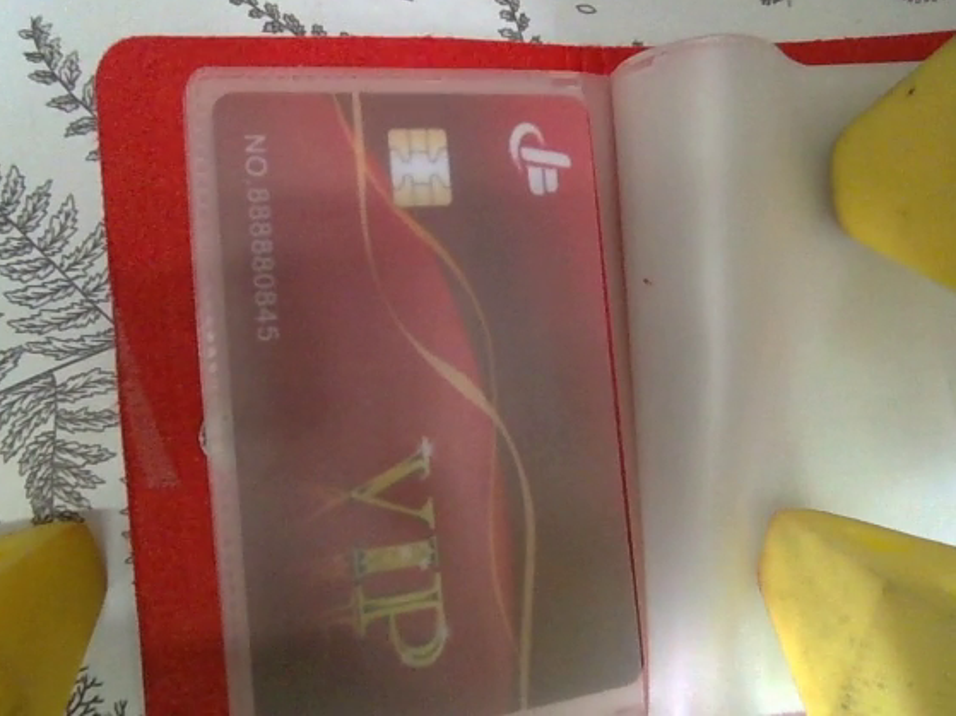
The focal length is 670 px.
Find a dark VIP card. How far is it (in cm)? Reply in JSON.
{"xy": [436, 535], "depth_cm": 8.9}
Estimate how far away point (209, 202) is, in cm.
8.7
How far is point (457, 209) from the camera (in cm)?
9.3
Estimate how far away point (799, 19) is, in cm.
11.4
